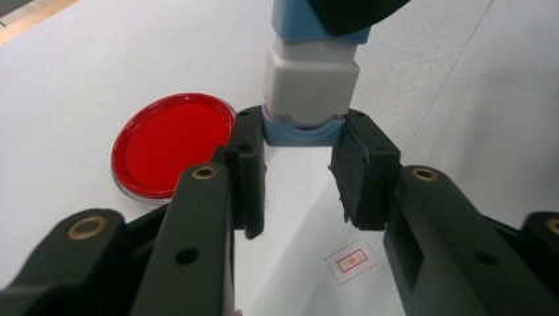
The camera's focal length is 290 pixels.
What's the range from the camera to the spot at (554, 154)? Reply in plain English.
The spot at (554, 154) appears at a camera distance of 150 millimetres.
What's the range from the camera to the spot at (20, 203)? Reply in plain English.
The spot at (20, 203) appears at a camera distance of 174 millimetres.
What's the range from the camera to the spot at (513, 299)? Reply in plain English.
The spot at (513, 299) appears at a camera distance of 45 millimetres.
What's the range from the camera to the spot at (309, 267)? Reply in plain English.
The spot at (309, 267) appears at a camera distance of 133 millimetres.
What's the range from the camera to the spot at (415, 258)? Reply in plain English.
The spot at (415, 258) appears at a camera distance of 74 millimetres.
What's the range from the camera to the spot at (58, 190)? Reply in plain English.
The spot at (58, 190) appears at a camera distance of 176 millimetres.
